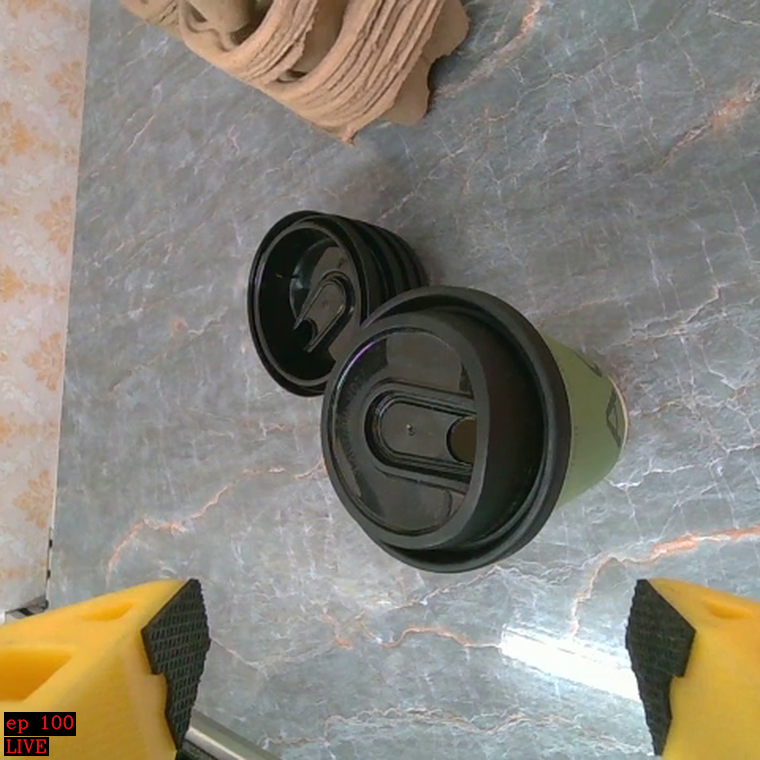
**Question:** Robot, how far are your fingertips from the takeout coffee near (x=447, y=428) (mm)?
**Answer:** 91 millimetres

